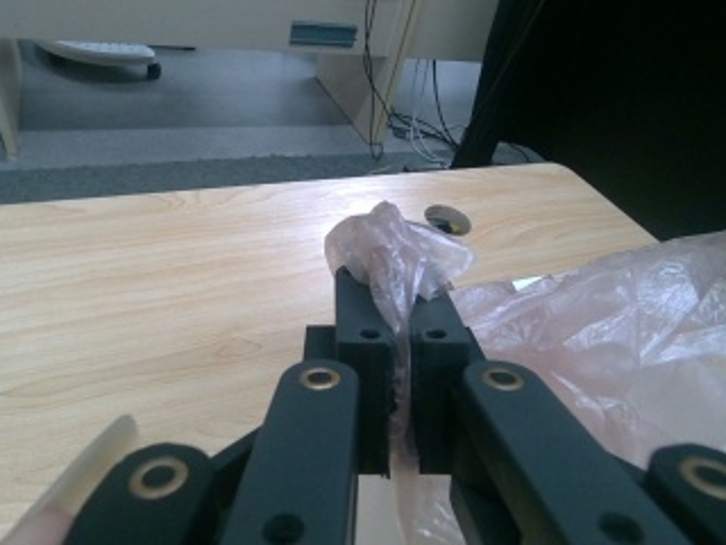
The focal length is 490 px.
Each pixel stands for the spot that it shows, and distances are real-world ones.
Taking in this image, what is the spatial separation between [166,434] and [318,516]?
0.264 metres

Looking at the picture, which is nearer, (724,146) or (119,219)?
(119,219)

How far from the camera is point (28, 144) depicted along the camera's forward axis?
134.4 cm

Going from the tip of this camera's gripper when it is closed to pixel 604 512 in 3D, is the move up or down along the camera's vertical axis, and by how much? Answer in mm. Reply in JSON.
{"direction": "down", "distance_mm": 17}

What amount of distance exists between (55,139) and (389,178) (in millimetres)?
1294

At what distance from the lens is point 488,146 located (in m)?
1.589

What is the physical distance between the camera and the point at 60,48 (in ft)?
5.259

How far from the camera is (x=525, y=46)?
4.467ft

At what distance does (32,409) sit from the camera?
26.9 centimetres

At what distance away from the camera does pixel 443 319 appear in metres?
0.088

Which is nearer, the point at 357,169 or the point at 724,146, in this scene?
the point at 724,146

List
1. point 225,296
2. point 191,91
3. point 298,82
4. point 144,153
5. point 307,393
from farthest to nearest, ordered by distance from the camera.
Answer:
point 298,82 > point 191,91 > point 144,153 > point 225,296 > point 307,393

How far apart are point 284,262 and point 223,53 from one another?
199.6 centimetres

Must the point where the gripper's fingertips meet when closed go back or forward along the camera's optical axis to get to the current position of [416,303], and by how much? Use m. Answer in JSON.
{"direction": "back", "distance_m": 0.020}

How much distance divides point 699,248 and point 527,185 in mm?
440

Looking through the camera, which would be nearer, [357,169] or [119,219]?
[119,219]

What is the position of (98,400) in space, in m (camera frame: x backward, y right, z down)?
(-0.283, -0.158, 0.077)

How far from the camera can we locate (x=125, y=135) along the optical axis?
4.871 ft

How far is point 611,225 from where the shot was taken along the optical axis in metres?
0.585

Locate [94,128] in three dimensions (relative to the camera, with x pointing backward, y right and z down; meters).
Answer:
(-1.477, -0.839, -0.449)

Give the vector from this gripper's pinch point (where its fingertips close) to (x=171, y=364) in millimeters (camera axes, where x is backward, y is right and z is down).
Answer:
(-199, -127, 52)

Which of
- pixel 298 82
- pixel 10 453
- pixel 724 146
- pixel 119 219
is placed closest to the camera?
pixel 10 453

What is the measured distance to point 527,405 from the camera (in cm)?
6.7

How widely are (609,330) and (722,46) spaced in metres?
1.220

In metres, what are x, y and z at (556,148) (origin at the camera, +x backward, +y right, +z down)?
(-1.481, 0.566, -0.363)

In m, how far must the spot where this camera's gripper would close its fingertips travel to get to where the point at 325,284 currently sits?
0.288

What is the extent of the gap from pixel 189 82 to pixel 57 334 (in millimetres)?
1760
